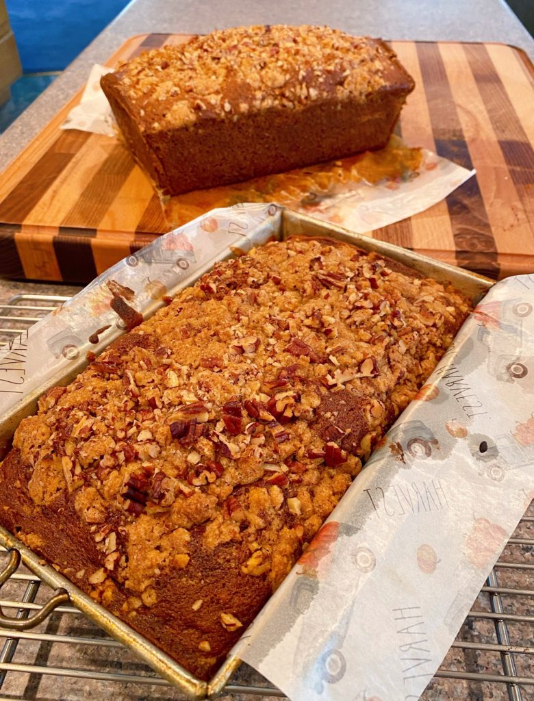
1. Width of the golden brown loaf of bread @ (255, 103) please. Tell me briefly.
Around 9.9 cm, I'd say.
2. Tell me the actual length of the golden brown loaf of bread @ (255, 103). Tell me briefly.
I'd say 20.0 cm.
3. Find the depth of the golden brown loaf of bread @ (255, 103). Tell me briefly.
About 49.4 cm.
